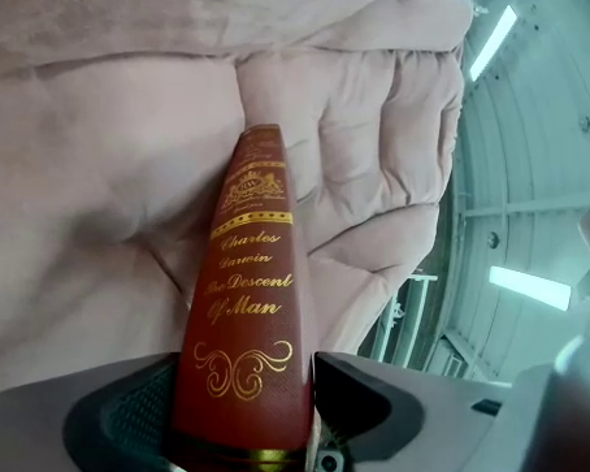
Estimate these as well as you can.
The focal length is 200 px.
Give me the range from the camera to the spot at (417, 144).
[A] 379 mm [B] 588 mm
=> [A]
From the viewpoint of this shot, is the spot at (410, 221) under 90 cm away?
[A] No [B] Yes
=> [B]
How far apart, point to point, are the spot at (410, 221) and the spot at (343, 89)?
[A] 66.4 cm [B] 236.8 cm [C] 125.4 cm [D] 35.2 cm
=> [D]
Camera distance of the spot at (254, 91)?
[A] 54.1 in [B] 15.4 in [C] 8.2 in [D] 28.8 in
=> [C]
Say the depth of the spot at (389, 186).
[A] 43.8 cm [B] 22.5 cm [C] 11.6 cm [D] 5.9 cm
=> [A]
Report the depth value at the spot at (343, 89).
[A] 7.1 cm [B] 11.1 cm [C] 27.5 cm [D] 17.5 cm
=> [C]
